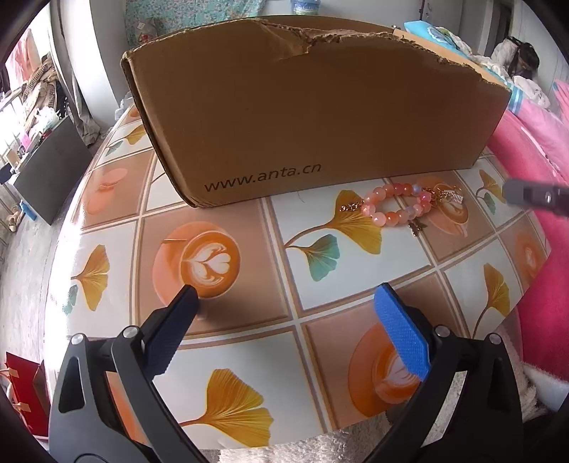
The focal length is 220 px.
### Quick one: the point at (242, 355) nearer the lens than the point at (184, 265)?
yes

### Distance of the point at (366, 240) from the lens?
approx. 13.2 centimeters

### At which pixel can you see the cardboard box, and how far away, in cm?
(320, 118), 10.5 centimeters

